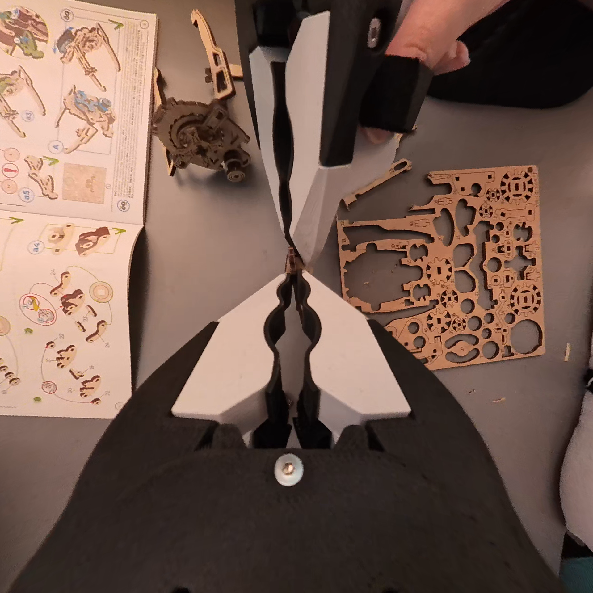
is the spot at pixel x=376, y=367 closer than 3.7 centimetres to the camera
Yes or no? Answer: No.
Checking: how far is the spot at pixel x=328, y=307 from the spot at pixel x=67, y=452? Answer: Roughly 23.5 centimetres in a straight line.
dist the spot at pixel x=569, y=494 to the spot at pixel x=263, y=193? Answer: They're about 36.3 centimetres apart.
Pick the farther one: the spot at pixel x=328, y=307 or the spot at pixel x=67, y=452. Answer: My answer is the spot at pixel x=67, y=452.
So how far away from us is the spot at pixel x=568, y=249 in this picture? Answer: Approximately 22.4 centimetres.
